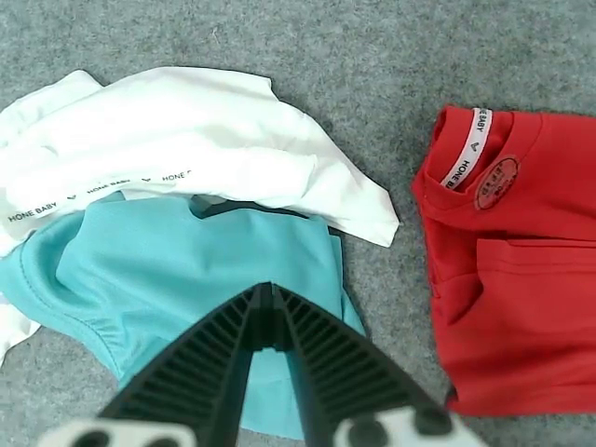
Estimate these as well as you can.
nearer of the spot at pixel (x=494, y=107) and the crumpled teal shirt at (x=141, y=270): The crumpled teal shirt at (x=141, y=270).
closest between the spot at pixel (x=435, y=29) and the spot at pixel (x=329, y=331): The spot at pixel (x=329, y=331).
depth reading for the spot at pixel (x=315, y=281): 24.0 centimeters.
